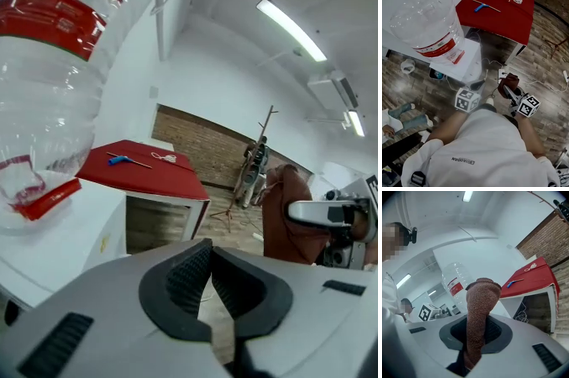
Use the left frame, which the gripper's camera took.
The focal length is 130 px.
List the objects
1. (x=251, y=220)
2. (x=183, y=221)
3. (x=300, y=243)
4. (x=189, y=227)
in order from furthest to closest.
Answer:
(x=251, y=220) > (x=183, y=221) > (x=189, y=227) > (x=300, y=243)

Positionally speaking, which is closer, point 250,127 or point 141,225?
point 141,225

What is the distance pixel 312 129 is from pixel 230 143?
2.67 m

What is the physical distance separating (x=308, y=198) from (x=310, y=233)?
50 mm

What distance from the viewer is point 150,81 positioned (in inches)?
60.58

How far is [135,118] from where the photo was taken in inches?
60.55

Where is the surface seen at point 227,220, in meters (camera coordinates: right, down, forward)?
(0.576, 0.489, 1.846)

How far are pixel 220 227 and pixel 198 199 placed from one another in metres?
1.20

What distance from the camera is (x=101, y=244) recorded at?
0.19m

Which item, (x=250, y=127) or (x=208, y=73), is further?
(x=250, y=127)

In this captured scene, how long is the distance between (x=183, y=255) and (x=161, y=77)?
270.3cm

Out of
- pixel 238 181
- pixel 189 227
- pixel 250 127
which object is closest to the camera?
pixel 189 227

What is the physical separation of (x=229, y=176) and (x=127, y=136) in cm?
234.0

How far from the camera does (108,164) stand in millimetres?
648

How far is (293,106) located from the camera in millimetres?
2096

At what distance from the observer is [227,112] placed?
2203 millimetres

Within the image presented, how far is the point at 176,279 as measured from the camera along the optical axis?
67 millimetres

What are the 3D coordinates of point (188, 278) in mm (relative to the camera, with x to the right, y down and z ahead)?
(-2, 61, 77)

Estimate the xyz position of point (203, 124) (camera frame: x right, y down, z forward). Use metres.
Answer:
(0.254, -1.310, 2.391)

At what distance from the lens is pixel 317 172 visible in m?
3.00

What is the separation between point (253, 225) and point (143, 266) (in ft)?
7.09

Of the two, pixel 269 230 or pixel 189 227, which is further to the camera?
pixel 189 227

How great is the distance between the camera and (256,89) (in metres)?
1.97
